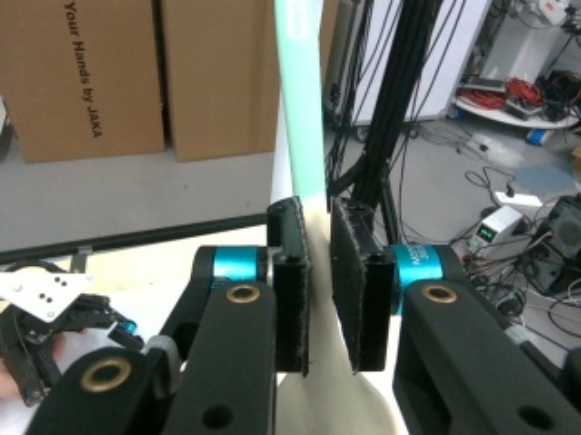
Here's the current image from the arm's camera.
What's the camera depth reading for the point at (x=276, y=87)?
Answer: 181 centimetres
How far is the point at (x=342, y=58) from where the picture was taken?
Answer: 208 centimetres
Report the point-to-point distance between the point at (x=46, y=243) and the point at (x=276, y=87).
Answer: 116 centimetres
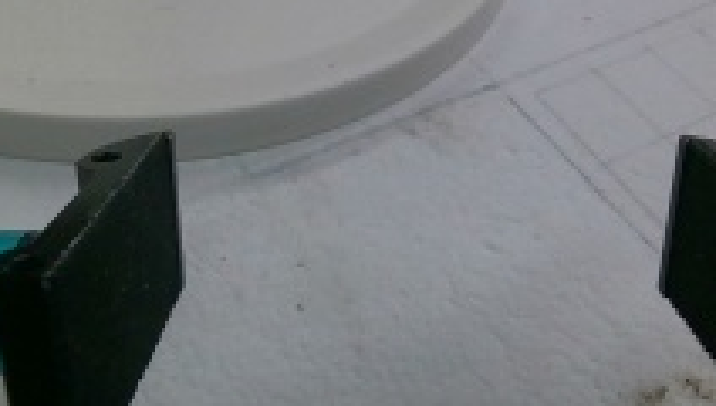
What's the camera depth reading for the point at (x=153, y=38)?
Answer: 16 centimetres
How far is the point at (x=569, y=126) from where the picture was taken?
Answer: 17 centimetres
Report the point-to-point distance between the point at (x=5, y=174) and the point at (x=504, y=238).
Answer: 10 centimetres
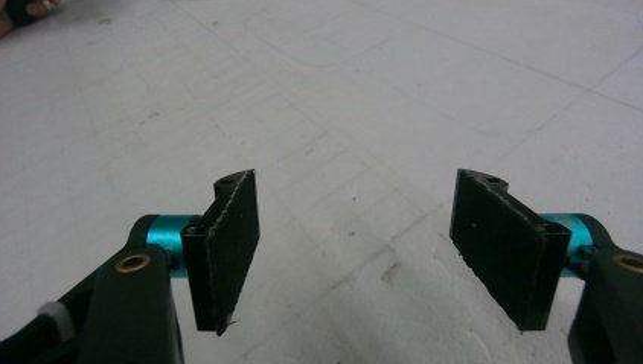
What's the camera depth reading for the point at (x=192, y=238)?
Answer: 7 centimetres
How far is the point at (x=44, y=192) from where the picture was taken?
Answer: 20 centimetres
Report the point-to-point distance between the point at (x=555, y=320) and the point at (x=255, y=99).
Answer: 21 centimetres
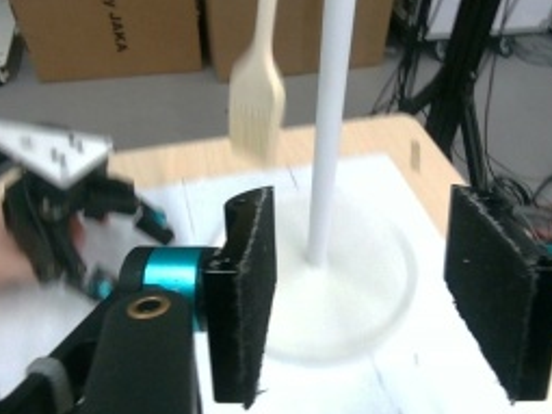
What's the camera depth reading for the point at (x=306, y=157)?
Answer: 61 centimetres
How far is the point at (x=351, y=70) from where the picture was taken?
Answer: 204 centimetres
Report the point-to-point distance between the point at (x=306, y=157) and the point at (x=128, y=328).
Answer: 56 centimetres
